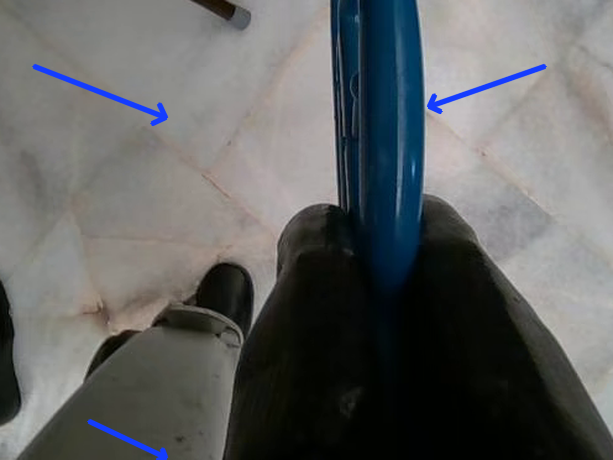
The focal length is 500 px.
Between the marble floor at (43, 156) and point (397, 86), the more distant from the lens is the marble floor at (43, 156).
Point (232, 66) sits 0.627 m from the camera.
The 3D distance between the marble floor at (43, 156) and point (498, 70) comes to 0.600 m.
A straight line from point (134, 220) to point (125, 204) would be 0.023 m long.
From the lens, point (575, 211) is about 0.673 m away.
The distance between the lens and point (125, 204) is 0.629 m.
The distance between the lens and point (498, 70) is 0.654 m.
